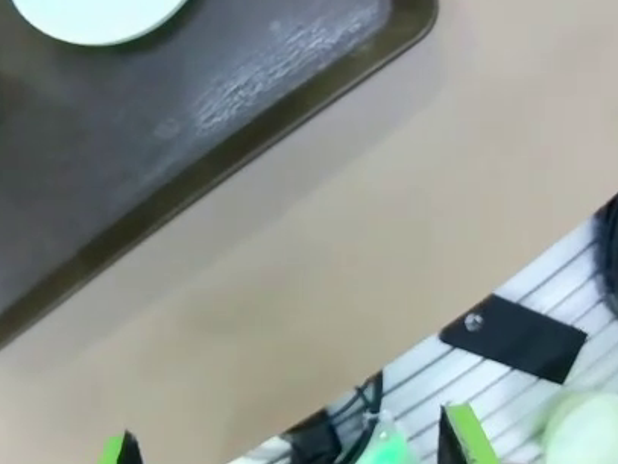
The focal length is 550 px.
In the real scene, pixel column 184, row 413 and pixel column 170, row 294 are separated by three inches, point to point.
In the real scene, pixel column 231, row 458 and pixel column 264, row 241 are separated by six inches, point to point.
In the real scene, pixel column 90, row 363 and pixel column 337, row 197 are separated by eight inches, point to point.
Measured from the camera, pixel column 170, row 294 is thirteen inches away.
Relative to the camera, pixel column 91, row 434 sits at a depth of fourteen inches.
